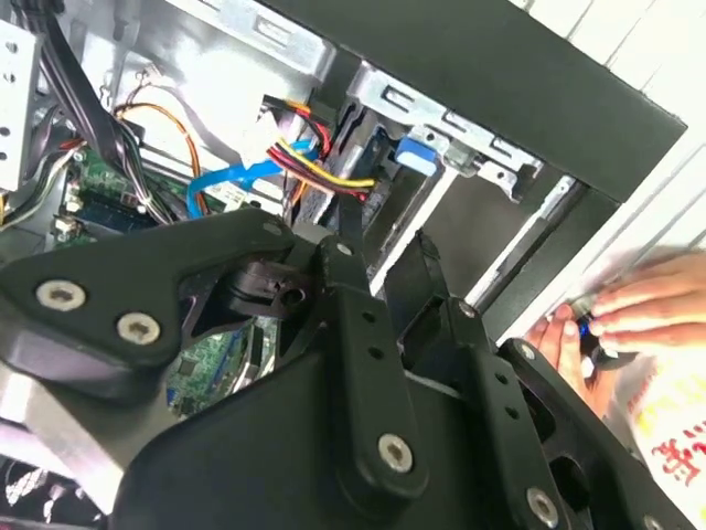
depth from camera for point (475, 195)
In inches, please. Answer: around 10.5 inches
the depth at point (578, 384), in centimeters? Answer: around 42.1 centimeters
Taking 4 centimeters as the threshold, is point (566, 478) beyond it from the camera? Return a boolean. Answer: true
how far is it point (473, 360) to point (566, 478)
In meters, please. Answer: around 0.032 meters
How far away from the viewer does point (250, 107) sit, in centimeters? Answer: around 31.1 centimeters
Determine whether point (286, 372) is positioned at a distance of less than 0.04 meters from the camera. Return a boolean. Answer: false
